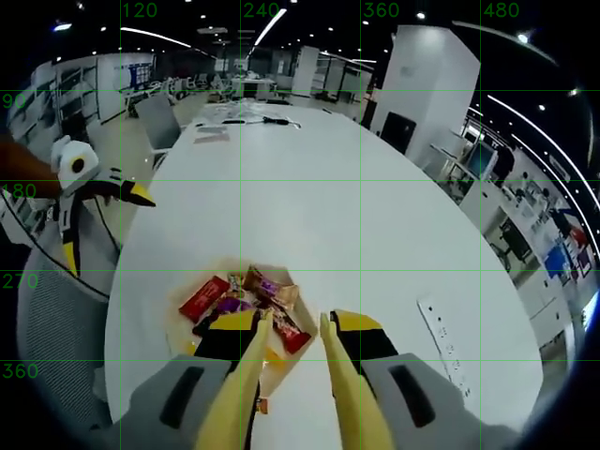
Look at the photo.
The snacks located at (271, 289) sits 274 millimetres from the camera.
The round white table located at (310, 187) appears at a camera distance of 543 millimetres.
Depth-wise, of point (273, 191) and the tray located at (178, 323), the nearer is the tray located at (178, 323).
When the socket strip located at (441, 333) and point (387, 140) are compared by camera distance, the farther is point (387, 140).
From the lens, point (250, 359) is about 60 millimetres away.
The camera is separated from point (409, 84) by 1908 millimetres.
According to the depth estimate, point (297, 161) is 650 millimetres from the camera.
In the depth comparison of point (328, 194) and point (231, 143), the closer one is point (328, 194).
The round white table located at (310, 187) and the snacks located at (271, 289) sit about 341 millimetres from each other.
